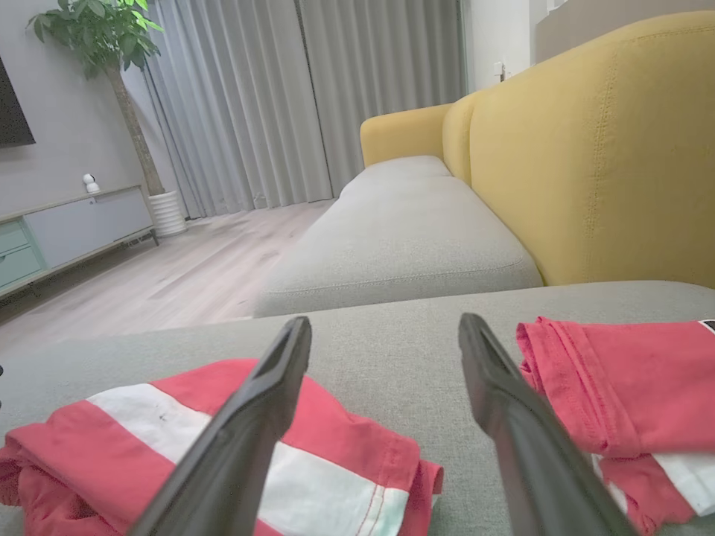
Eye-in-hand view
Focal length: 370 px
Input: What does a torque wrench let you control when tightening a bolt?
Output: How much turning force is applied
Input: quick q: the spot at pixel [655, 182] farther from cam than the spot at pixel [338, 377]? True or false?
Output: true
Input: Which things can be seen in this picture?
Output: A grey and yellow sofa, red-and-white fabric, two gripper fingers, a potted plant, grey curtains, a low cabinet and a wooden-look floor.
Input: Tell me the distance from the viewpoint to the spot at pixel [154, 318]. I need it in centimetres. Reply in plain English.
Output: It's roughly 159.0 centimeters from the lens.
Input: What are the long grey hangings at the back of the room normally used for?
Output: Covering a window and blocking light
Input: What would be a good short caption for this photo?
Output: Gripper over red-and-white cloth on a sofa
